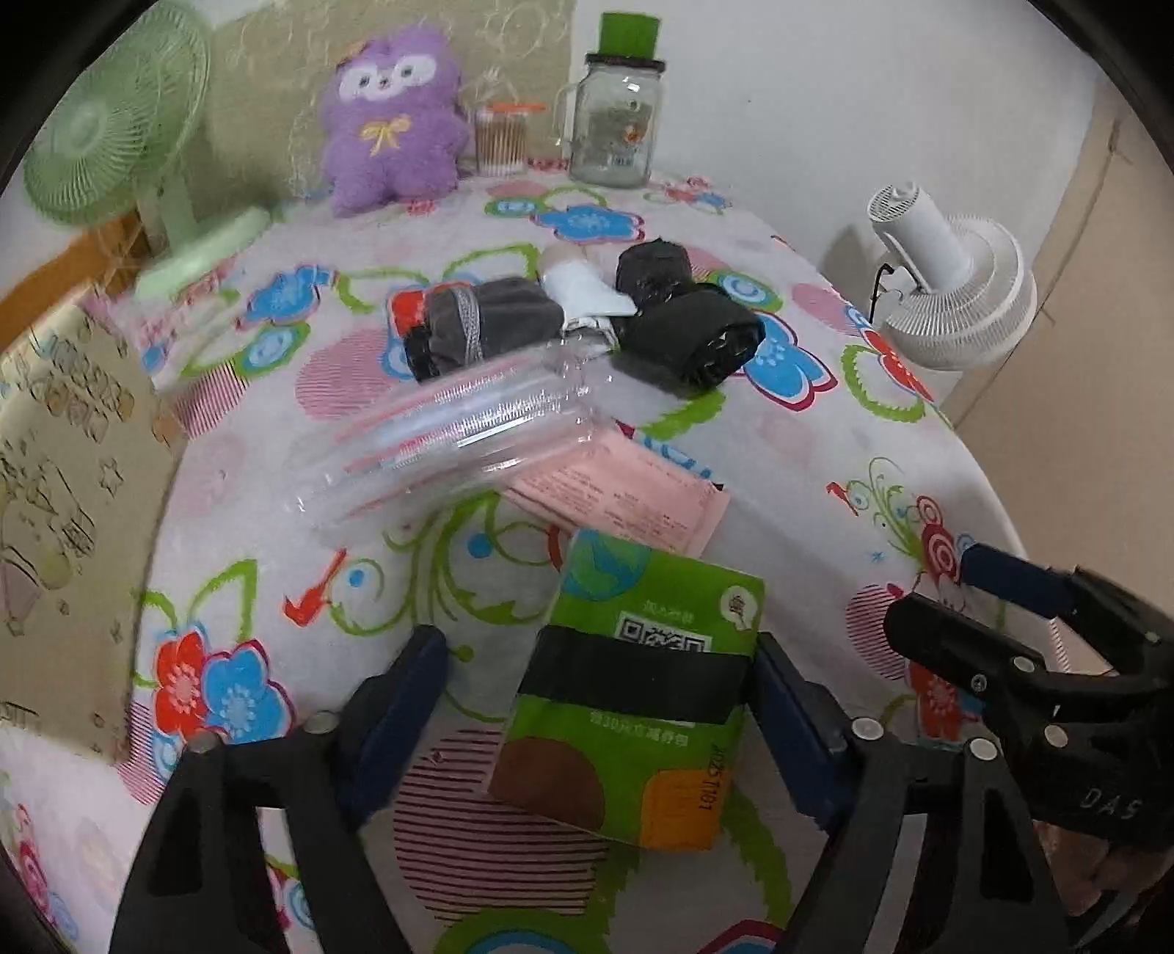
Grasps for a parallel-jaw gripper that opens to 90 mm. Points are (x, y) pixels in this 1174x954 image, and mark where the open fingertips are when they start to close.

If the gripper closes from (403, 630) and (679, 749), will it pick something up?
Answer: No

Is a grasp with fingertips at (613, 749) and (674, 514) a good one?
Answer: No

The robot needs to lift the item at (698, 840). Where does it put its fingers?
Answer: [[491, 654], [761, 730]]

